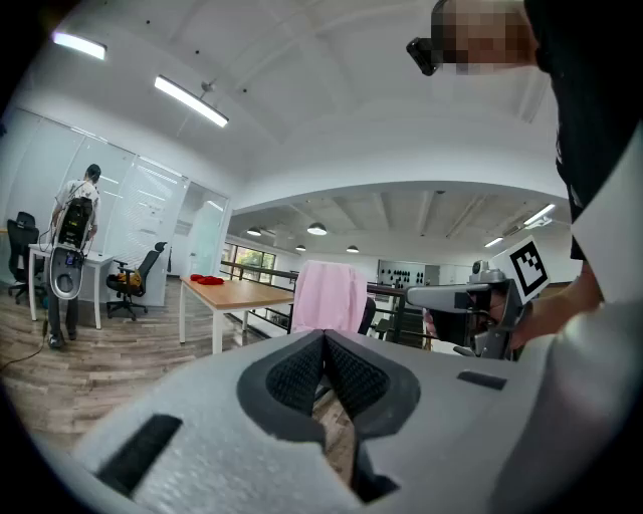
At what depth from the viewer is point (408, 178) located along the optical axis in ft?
4.959

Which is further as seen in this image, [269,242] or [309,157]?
[269,242]

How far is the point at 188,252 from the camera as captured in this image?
2645mm

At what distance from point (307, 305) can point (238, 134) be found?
3.846 meters

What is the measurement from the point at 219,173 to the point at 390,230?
7.464m

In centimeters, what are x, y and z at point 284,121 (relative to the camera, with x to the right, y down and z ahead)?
(-75.2, -274.1, 243.6)

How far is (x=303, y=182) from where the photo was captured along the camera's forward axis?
2.271 m

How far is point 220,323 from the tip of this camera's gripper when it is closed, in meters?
1.161

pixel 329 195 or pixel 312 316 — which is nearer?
pixel 312 316

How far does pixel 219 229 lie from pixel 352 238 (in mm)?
6652

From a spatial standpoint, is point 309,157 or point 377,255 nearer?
point 309,157

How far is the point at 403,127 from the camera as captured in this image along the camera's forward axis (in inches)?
64.59

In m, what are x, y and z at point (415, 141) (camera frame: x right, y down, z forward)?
(1.247, -1.541, 1.535)

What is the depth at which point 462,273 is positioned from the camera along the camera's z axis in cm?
572.8

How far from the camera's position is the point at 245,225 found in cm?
639.4

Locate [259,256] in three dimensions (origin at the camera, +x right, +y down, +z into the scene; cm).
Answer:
(-340.2, 1.4, 795.0)

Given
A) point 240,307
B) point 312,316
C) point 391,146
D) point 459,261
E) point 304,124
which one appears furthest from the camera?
point 459,261

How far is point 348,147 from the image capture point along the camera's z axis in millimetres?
2018

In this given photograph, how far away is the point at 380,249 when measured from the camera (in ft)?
25.118

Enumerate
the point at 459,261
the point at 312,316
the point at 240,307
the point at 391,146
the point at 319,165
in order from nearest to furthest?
the point at 312,316 < the point at 240,307 < the point at 391,146 < the point at 319,165 < the point at 459,261

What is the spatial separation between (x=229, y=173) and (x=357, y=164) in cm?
294.4

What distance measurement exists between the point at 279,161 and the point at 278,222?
4943 mm

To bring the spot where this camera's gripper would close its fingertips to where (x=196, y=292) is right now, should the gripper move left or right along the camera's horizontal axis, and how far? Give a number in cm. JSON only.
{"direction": "left", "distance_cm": 110.0}

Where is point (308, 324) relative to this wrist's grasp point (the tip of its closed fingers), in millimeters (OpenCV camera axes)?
(-74, 302, 631)

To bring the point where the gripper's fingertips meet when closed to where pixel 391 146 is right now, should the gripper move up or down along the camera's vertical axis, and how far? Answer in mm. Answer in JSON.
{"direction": "up", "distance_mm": 1560}

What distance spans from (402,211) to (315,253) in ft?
16.926

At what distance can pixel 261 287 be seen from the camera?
188.8cm
